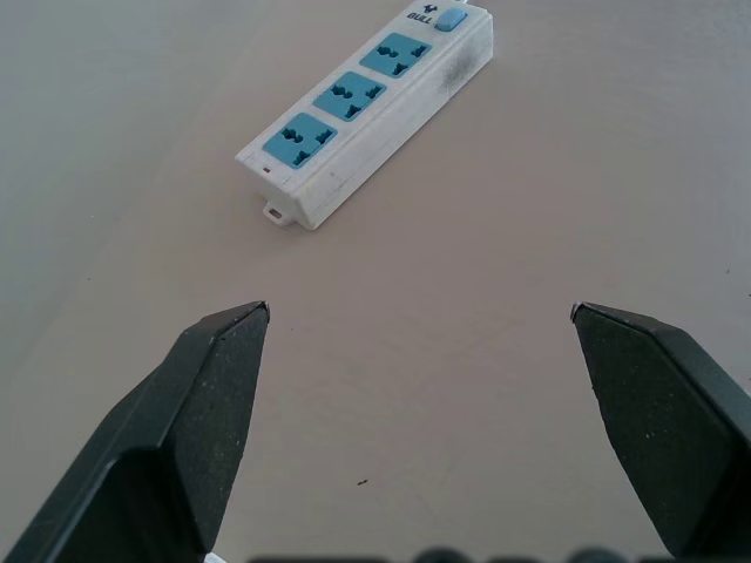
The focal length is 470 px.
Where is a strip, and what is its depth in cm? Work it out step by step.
Location: (370, 110)
Edges: (335, 70), (404, 142)
Size in pixels = √((404 − 335)² + (142 − 70)²) = 100 px
Physical size ≈ 5.9 cm
Depth = focal length × physical size / size in pixels = 470 × 5.9 / 100 = 27.7 cm
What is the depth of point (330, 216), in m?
0.279
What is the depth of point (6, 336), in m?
0.292
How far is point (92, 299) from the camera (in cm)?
28.9
